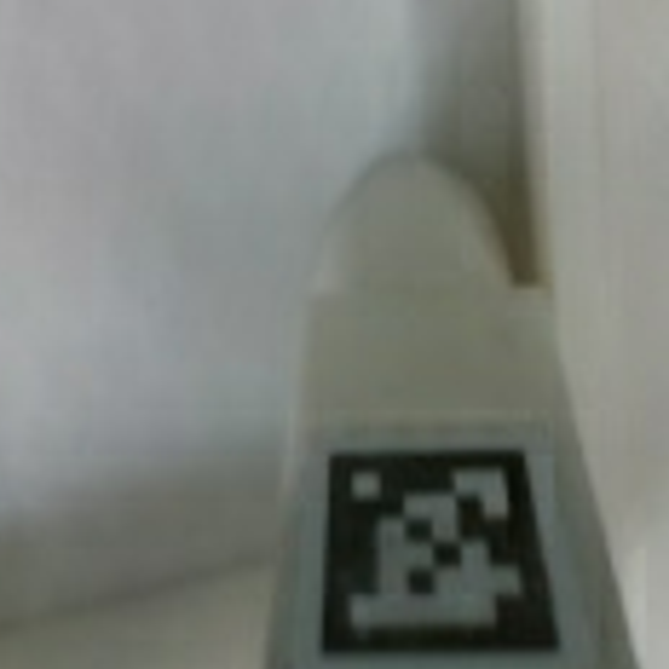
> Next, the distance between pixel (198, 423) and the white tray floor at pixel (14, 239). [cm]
Approximately 3.3 cm.
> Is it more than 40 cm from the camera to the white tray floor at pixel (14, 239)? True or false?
false
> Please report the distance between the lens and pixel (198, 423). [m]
It's roughly 0.153 m from the lens.
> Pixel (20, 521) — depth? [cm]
Depth: 15.9 cm.
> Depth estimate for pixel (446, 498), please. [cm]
Estimated at 8.3 cm.
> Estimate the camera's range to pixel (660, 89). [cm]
It's about 11.0 cm away.
